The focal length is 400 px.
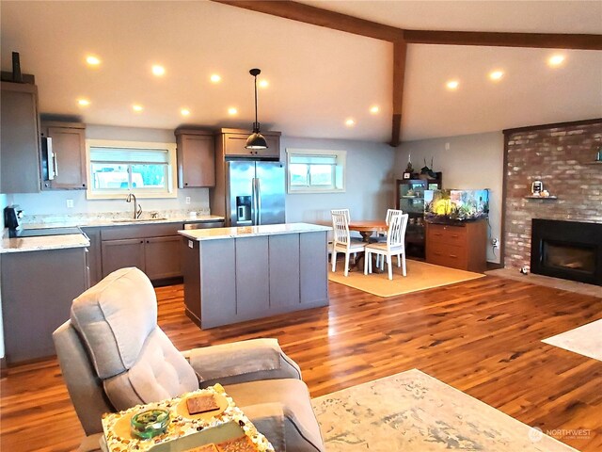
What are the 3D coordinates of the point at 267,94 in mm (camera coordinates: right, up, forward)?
(-448, 1759, 5309)

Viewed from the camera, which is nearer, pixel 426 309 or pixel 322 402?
pixel 322 402

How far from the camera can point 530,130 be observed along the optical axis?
240 inches

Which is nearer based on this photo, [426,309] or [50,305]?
[50,305]

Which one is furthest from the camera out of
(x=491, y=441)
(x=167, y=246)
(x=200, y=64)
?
(x=167, y=246)

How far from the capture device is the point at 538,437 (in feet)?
7.25

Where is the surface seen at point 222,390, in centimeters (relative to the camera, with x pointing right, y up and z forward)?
(-29, -61, 146)

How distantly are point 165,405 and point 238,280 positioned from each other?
9.10 ft

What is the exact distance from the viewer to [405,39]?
417 cm

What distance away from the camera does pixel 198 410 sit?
1302mm

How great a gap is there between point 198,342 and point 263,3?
9.90 ft

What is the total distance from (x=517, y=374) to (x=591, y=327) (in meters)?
1.56

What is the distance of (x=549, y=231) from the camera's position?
592cm

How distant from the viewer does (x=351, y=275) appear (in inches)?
246

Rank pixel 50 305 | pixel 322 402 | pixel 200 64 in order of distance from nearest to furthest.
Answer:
1. pixel 322 402
2. pixel 50 305
3. pixel 200 64

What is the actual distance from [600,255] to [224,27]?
558 centimetres

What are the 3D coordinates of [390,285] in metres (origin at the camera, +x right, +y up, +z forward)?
(1.26, -0.84, 5.55)

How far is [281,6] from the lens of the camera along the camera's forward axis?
11.3 feet

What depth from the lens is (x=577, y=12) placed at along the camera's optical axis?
3459 millimetres

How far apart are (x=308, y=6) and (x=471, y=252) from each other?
4637 mm

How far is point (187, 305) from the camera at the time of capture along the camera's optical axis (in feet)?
14.3

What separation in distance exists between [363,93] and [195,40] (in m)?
2.58
